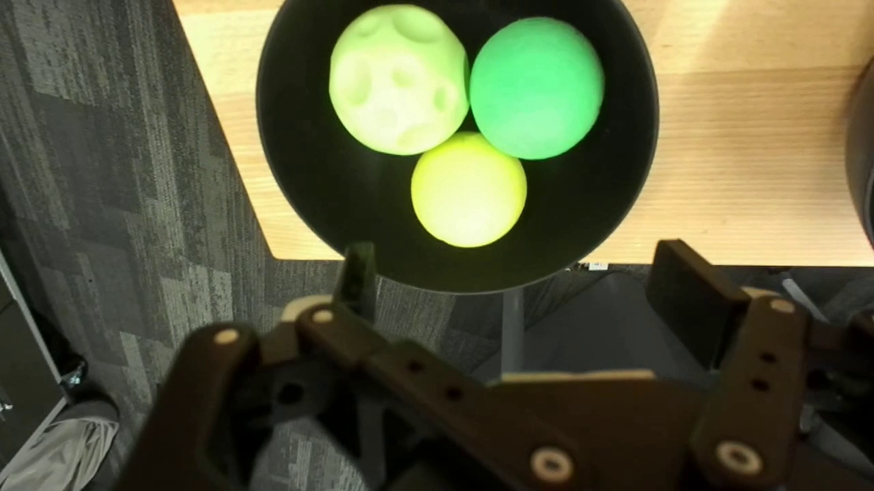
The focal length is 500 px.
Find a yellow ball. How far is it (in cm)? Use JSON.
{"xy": [468, 186], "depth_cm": 23.3}
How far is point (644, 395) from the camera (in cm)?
9.0
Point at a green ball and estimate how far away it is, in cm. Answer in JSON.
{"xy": [535, 72], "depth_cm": 19.0}
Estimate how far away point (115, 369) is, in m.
2.190
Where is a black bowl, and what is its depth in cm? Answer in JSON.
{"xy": [344, 181], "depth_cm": 26.3}
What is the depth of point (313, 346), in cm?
10.6
